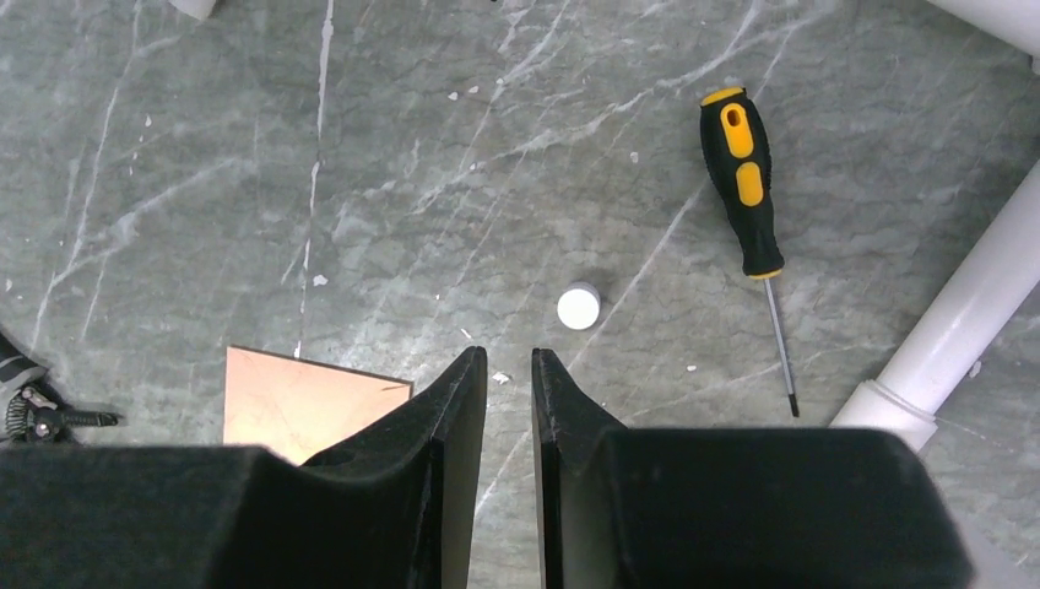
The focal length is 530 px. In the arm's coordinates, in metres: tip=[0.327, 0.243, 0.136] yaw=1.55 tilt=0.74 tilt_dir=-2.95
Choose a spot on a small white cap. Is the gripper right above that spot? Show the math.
Small white cap: pixel (579, 301)
Where the gripper would land: (560, 298)
Error right in the image ~ 0.009 m
Error up in the image ~ -0.002 m
Image right, in the arm's axes = (cos(yaw), sin(yaw)) = (cos(1.55), sin(1.55)) = (0.021, 1.000)
Image up, in the arm's axes = (-sin(yaw), cos(yaw)) = (-1.000, 0.021)
Move = error right * image right + error up * image up = 0.009 * (0.021, 1.000) + (-0.002) * (-1.000, 0.021) = (0.002, 0.009) m
Goal = tip + move = (0.327, 0.243) + (0.002, 0.009) = (0.329, 0.252) m
Length of the move = sqrt(0.002**2 + 0.009**2) = 0.009 m
Lined up (within 0.02 m)? 0.009 < 0.02, so yes
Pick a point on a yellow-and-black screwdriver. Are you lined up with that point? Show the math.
Yellow-and-black screwdriver: pixel (735, 144)
Where the gripper would land: (560, 298)
Error right in the image ~ 0.075 m
Error up in the image ~ 0.069 m
Image right, in the arm's axes = (cos(yaw), sin(yaw)) = (cos(1.55), sin(1.55)) = (0.021, 1.000)
Image up, in the arm's axes = (-sin(yaw), cos(yaw)) = (-1.000, 0.021)
Move = error right * image right + error up * image up = 0.075 * (0.021, 1.000) + 0.069 * (-1.000, 0.021) = (-0.067, 0.076) m
Goal = tip + move = (0.327, 0.243) + (-0.067, 0.076) = (0.260, 0.319) m
Length of the move = sqrt((-0.067)**2 + 0.076**2) = 0.101 m
Lined up (within 0.02 m)? 0.101 >= 0.02, so no
